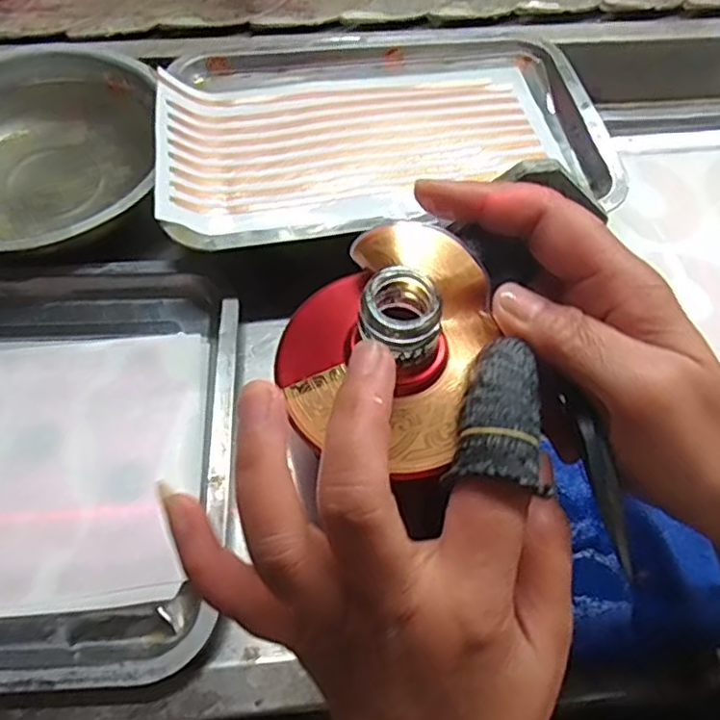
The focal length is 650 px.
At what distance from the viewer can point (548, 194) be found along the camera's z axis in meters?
0.22

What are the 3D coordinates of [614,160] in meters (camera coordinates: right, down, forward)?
(0.173, -0.135, 0.439)

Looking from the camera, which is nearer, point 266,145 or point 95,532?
point 95,532

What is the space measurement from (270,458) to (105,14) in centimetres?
54.2

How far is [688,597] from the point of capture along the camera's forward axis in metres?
0.31

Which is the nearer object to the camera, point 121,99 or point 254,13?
point 121,99

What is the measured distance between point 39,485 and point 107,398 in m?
0.06

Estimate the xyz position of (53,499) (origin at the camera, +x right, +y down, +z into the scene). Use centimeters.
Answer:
(-17.6, 8.0, 37.0)

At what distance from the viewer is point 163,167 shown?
0.42 metres

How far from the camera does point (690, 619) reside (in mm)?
312

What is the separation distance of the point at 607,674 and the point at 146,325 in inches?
13.15

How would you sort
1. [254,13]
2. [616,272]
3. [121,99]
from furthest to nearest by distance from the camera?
[254,13]
[121,99]
[616,272]

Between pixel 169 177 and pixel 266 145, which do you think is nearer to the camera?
pixel 169 177

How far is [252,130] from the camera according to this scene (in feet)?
1.52

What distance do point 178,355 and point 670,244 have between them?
349 mm

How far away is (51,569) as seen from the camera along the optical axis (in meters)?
0.35

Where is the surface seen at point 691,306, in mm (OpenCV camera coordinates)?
(223, -36, 435)

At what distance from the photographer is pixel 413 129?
0.47 m

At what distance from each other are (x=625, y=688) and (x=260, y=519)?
231 millimetres

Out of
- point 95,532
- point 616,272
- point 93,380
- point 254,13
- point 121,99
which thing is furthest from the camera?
point 254,13

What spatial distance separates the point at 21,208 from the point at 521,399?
16.74 inches

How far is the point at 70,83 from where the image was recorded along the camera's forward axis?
1.649ft

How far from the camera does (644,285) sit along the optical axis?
8.19 inches
